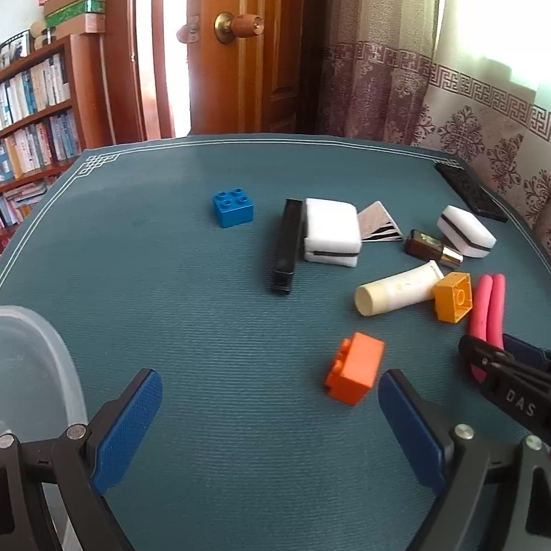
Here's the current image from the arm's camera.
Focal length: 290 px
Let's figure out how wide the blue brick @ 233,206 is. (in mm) 36mm
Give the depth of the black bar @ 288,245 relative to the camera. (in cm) 21.0cm
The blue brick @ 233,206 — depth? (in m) 0.251m
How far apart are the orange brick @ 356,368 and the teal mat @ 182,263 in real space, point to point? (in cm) 16.1cm
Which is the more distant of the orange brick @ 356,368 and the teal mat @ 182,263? The teal mat
